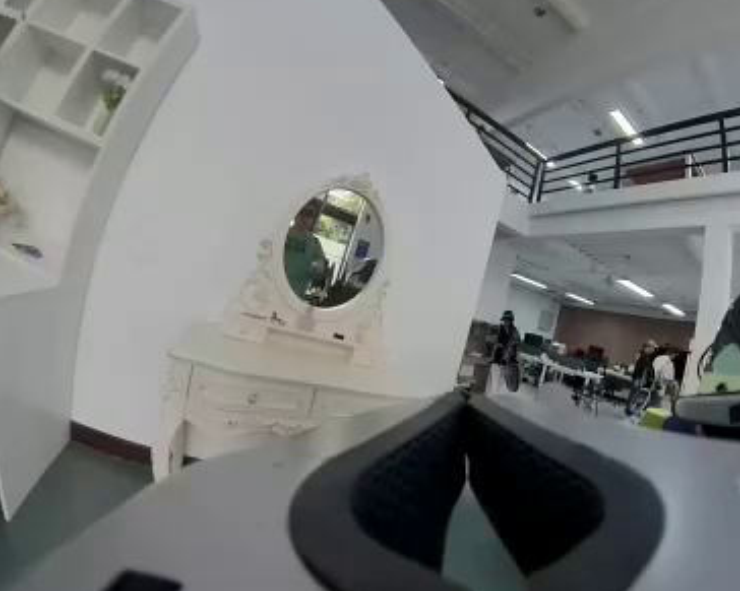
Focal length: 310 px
Q1. depth check: the surface at (261, 171) beyond the table at (259, 395)? Reply YES or NO.
A1. YES

Q2. depth check: the surface at (295, 234) beyond the surface at (519, 151)? Reply YES or NO.
A2. NO

Q3. depth check: the surface at (214, 220) beyond the surface at (692, 380)? Reply YES or NO.
A3. NO

Q4. depth check: the surface at (588, 234) beyond the surface at (196, 120)? Reply YES or NO.
A4. YES

Q5. How far does the surface at (588, 234) sit from the table at (259, 395), in m? Tell me briefly.
A5. 3.48 meters

Q6. Estimate the real-world distance between the surface at (261, 171) and the surface at (214, 220). Answer in m. Tell me briefly.
A6. Close to 0.29 meters.

Q7. What distance separates the surface at (692, 380) from the surface at (519, 151), in m? Tell me briefly.
A7. Just about 3.82 meters.

